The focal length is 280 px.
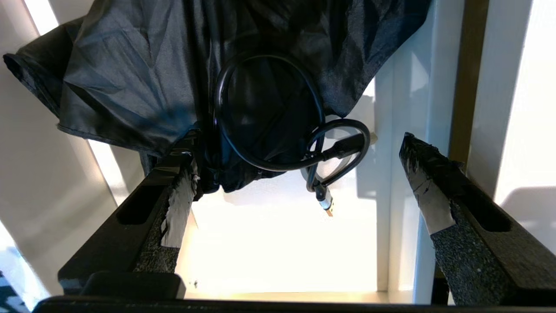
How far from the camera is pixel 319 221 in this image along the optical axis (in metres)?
0.252

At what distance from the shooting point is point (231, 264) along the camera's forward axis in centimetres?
27.3

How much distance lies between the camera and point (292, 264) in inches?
10.61

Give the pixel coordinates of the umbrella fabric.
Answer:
(130, 78)

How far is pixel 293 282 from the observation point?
0.278 m

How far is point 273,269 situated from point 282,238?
37 millimetres

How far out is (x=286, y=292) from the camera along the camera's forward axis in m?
0.285

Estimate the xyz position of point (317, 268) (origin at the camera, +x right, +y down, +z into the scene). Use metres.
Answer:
(0.036, 0.108, 0.271)

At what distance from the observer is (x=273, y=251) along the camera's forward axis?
10.45 inches

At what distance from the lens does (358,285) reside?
28.1cm

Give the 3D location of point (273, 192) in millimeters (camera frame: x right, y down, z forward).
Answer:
(-6, 31, 247)

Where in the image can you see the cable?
(269,121)

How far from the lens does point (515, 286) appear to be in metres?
0.063
